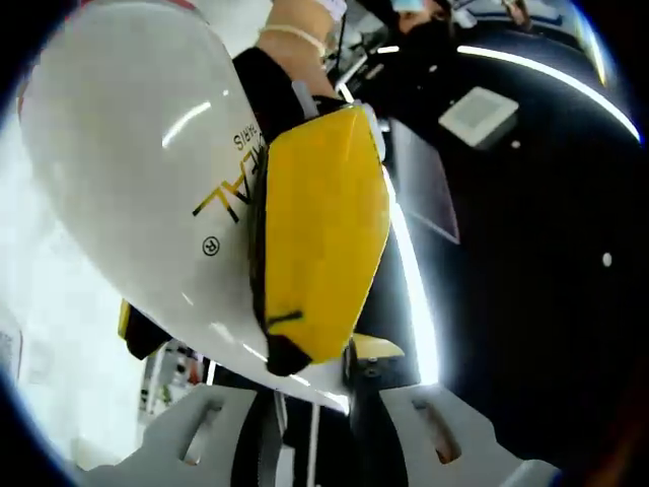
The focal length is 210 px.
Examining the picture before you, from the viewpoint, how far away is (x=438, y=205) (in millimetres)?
770

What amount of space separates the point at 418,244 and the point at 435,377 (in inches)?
60.96

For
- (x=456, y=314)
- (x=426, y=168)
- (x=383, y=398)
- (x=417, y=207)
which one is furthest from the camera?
(x=456, y=314)

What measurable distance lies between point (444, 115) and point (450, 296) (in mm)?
2442

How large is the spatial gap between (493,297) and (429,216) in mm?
1483

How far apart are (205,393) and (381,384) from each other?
62 mm

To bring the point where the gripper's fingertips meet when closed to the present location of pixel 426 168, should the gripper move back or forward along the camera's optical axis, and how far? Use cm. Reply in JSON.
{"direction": "forward", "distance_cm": 71.8}

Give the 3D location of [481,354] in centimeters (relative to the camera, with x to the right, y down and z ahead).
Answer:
(138.0, 95.9, 128.1)

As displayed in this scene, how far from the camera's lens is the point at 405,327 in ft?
6.748

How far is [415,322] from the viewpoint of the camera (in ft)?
5.351

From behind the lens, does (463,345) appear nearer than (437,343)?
Yes

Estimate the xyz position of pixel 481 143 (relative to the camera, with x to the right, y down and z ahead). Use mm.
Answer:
(1930, -1199, 1849)

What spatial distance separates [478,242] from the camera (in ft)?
5.759

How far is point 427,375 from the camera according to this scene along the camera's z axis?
130.8 centimetres

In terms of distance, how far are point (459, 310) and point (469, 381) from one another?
2.297 feet

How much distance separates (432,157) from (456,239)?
18.78 inches

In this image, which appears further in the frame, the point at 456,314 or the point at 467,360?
the point at 456,314

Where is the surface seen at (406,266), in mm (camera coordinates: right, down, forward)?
(849, 230, 2020)

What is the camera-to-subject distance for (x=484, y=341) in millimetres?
1319

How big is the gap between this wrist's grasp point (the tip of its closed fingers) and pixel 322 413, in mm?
2827

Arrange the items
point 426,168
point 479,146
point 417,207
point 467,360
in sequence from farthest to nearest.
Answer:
1. point 479,146
2. point 467,360
3. point 426,168
4. point 417,207

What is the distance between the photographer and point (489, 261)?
1.589 metres

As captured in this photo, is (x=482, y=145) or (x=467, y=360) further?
(x=482, y=145)

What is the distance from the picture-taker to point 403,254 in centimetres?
211.6

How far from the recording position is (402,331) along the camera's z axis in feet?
6.775

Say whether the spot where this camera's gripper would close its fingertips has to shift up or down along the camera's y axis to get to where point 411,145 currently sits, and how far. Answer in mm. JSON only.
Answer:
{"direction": "up", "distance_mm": 514}

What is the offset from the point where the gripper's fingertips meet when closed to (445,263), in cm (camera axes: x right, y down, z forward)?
(130.4, 15.6, 186.5)
